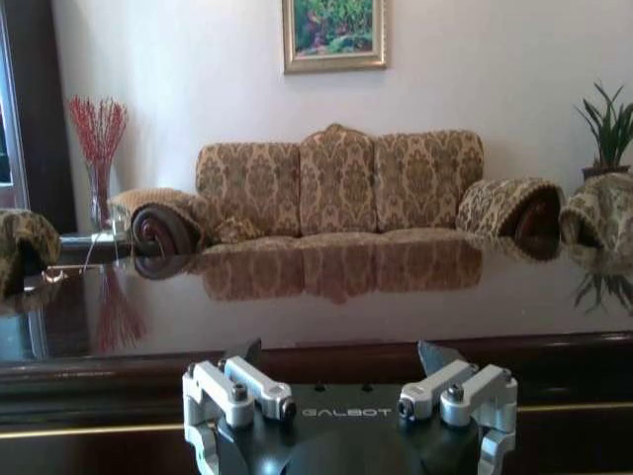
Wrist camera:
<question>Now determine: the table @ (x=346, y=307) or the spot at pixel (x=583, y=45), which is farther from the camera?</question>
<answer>spot at pixel (x=583, y=45)</answer>
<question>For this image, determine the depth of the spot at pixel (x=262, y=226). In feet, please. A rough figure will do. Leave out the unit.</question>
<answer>7</answer>
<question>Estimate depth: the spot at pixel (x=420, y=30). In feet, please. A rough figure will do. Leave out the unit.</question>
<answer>8</answer>
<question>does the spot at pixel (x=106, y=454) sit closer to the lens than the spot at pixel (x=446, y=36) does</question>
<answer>Yes</answer>
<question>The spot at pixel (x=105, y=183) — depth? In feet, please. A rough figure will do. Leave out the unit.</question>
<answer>8</answer>
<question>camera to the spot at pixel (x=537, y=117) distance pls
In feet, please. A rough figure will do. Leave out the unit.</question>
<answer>8</answer>
